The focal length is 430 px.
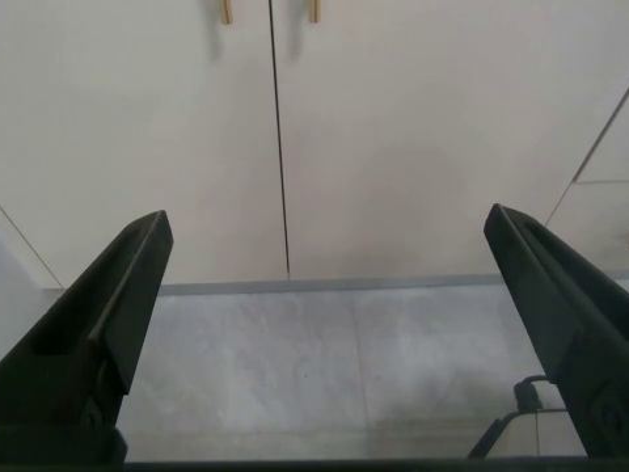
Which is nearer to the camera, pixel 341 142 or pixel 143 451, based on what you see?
pixel 341 142

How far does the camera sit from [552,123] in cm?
52.9

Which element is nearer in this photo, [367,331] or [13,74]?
[13,74]

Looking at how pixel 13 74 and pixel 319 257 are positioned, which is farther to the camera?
pixel 319 257

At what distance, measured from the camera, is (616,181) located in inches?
24.20

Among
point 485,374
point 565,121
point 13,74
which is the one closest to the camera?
point 13,74

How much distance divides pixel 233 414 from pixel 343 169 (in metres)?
0.43

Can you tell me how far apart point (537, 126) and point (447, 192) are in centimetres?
13.4

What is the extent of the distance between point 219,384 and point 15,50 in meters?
0.54

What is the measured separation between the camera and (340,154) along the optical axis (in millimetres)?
533

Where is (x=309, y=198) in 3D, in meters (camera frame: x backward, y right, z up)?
(-0.586, -0.008, 0.051)

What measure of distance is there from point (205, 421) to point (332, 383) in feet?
0.70

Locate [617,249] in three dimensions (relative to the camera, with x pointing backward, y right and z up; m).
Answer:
(-0.739, 0.512, -0.023)

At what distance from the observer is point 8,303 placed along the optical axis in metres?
0.63

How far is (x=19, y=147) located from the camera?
479mm

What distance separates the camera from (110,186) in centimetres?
53.8

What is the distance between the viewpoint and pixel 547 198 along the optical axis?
0.63 metres

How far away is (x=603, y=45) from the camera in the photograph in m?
0.46

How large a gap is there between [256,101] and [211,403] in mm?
486

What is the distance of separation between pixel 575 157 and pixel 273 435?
1.930 ft

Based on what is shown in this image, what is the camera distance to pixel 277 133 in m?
0.50

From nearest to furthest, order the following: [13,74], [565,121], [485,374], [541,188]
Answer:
[13,74], [565,121], [541,188], [485,374]

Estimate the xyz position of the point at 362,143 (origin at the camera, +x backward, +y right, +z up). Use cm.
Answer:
(-52.4, 5.7, 11.2)
